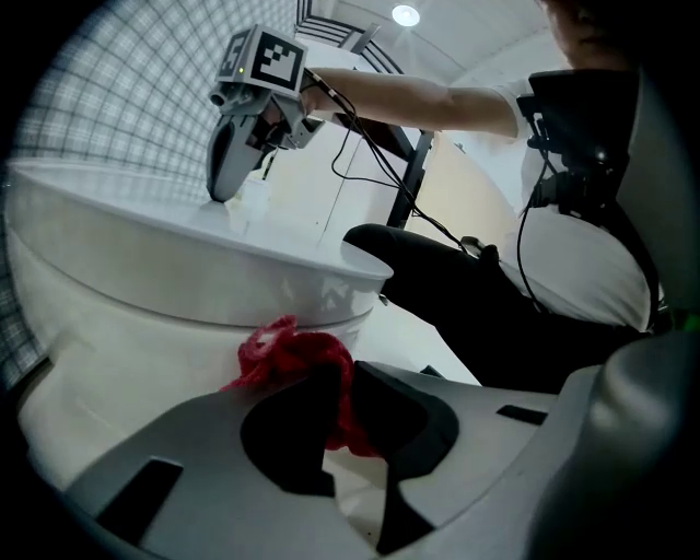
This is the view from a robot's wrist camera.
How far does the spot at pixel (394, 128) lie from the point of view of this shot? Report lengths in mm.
~1862 mm
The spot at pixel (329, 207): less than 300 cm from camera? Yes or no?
yes
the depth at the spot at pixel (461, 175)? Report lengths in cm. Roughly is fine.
~143 cm
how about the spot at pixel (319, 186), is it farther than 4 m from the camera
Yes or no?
no
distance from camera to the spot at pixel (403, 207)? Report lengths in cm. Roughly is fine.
~208 cm
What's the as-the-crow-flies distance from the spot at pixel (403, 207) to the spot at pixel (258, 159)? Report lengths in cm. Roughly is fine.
~224 cm
